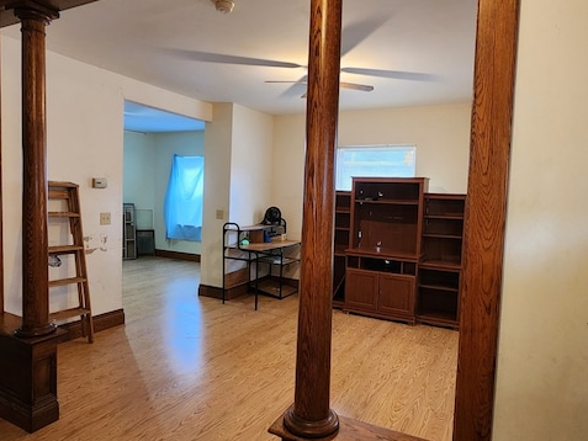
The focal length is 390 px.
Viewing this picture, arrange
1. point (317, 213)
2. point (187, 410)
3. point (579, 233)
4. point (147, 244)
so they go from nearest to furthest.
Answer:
point (579, 233) → point (317, 213) → point (187, 410) → point (147, 244)

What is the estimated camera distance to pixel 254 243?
5.25 metres

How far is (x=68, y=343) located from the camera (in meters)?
3.49

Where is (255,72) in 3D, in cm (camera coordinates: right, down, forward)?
(-36, -138, 361)

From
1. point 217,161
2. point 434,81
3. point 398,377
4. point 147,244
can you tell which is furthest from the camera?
point 147,244

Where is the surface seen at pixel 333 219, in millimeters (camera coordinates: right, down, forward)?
(138, -2, 1362)

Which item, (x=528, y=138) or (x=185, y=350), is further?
(x=185, y=350)

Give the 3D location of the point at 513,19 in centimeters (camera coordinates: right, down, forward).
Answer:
(59, -54, 105)

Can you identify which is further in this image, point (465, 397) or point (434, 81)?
point (434, 81)

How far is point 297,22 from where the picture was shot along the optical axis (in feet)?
8.33

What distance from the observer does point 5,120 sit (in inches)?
115

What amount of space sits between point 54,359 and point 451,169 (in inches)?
173

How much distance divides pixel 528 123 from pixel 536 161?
0.35 feet

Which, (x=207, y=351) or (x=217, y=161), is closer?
(x=207, y=351)

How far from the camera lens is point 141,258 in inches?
311

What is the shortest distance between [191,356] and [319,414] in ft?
7.38

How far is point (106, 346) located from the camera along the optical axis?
3.43 m

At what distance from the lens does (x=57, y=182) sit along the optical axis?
3.34 meters

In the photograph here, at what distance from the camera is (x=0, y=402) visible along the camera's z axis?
2.35 metres

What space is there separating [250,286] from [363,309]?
171 cm

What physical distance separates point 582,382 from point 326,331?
73cm

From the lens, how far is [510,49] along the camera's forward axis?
41.4 inches

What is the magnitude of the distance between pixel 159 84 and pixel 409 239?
3.41 m
